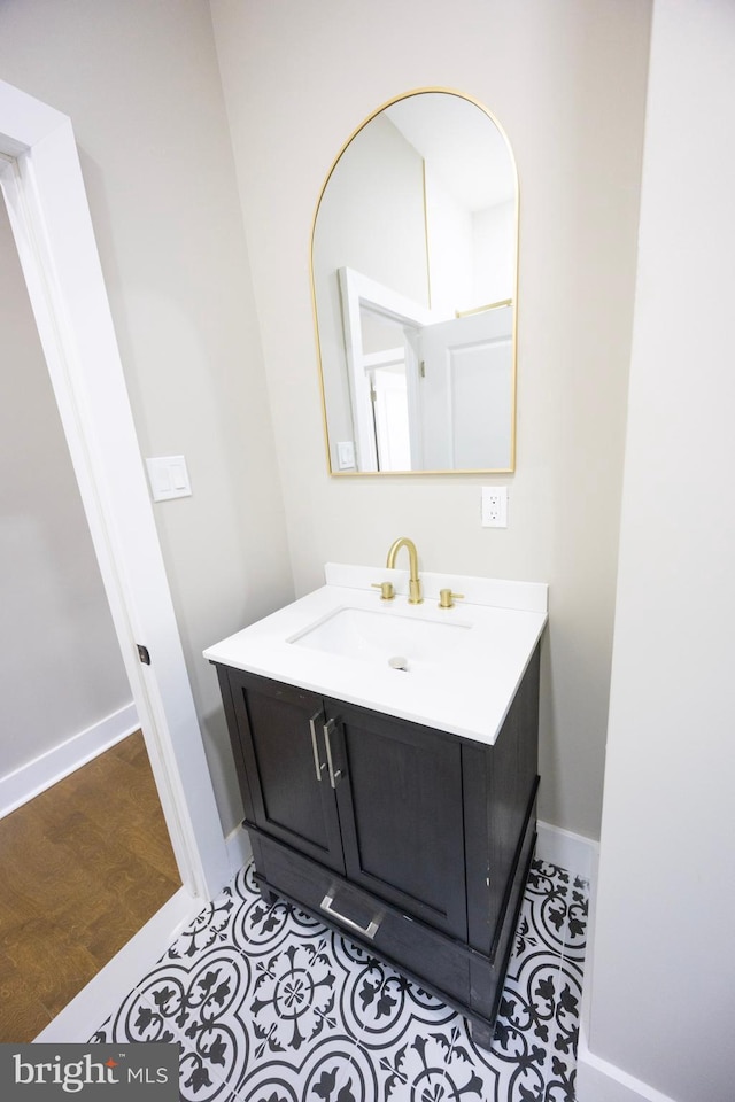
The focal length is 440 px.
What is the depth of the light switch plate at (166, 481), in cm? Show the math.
Opposite edges: (165, 456), (172, 500)
Real size ≈ 12.4 cm
Size in the image = sqrt((172 - 165)^2 + (500 - 456)^2) = 45 px
Depth = focal length * real size / size in the image = 440 * 12.4 / 45 = 121.2 cm
